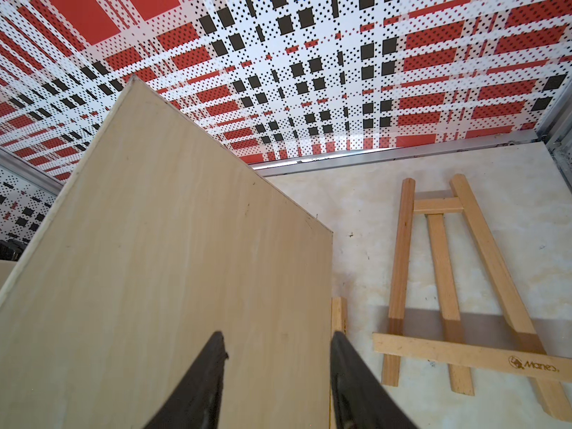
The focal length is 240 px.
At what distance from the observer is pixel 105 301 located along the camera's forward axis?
0.14m

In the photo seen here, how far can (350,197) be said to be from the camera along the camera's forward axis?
17.94 inches

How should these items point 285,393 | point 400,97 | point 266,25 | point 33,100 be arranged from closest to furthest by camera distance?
1. point 285,393
2. point 266,25
3. point 400,97
4. point 33,100

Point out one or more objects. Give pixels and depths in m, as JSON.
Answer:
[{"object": "small easel", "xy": [448, 267], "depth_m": 0.345}]

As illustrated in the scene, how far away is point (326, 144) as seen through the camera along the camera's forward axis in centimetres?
53.8

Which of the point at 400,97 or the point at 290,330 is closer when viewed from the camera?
the point at 290,330

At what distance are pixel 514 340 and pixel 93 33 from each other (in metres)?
0.71

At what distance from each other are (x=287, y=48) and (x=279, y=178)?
230 mm

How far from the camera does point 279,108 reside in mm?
473

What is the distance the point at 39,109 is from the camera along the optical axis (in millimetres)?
492

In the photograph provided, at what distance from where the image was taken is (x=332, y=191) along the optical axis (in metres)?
0.47

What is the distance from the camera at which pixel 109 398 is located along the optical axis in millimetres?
130

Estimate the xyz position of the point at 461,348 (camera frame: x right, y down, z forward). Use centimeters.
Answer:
(19.1, 13.7, 27.6)

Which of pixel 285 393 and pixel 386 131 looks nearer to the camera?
pixel 285 393

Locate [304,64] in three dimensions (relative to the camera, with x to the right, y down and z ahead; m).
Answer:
(0.029, -0.230, 0.393)

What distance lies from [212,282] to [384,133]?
1.460 ft

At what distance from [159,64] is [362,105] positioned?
14.50 inches

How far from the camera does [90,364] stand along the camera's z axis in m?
0.13
